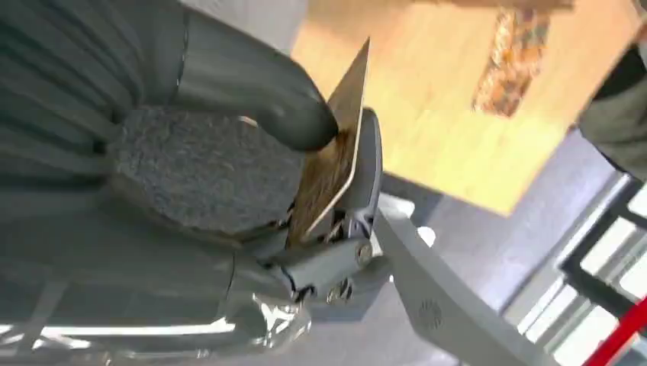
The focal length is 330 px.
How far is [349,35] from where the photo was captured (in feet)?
0.864

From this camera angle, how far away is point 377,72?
28.9cm

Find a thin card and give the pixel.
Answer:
(336, 152)
